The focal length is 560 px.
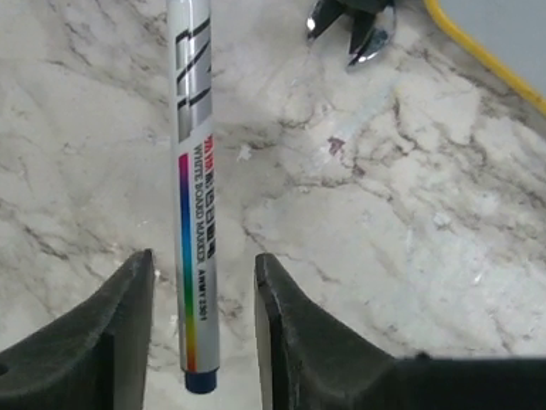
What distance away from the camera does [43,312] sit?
288mm

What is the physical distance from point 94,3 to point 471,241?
233mm

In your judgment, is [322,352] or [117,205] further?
[117,205]

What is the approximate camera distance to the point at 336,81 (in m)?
0.28

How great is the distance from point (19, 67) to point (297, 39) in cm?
15.5

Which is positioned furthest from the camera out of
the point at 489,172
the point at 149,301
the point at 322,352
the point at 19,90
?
the point at 19,90

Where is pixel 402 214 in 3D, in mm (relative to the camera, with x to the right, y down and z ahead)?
(62, 5, 274)

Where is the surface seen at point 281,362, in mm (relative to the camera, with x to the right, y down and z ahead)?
(1, 26, 94)

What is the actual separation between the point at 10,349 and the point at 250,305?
0.20 m

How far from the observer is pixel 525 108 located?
0.27 meters

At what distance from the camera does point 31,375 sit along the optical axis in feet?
0.23

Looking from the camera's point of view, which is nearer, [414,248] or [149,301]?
[149,301]

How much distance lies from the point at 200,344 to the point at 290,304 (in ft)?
0.14

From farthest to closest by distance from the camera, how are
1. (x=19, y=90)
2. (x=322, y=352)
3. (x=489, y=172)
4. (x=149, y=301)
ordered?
(x=19, y=90) → (x=489, y=172) → (x=149, y=301) → (x=322, y=352)

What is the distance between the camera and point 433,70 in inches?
10.95

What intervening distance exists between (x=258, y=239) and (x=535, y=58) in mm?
147

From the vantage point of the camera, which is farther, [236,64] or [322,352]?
[236,64]

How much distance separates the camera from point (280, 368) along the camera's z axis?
0.10m

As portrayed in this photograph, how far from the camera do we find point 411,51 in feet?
0.92

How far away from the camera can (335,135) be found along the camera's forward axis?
28.0 centimetres

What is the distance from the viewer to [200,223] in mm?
134

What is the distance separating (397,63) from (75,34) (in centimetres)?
17.3

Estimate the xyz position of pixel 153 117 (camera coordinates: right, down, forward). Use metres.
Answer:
(-0.063, -0.047, 0.290)
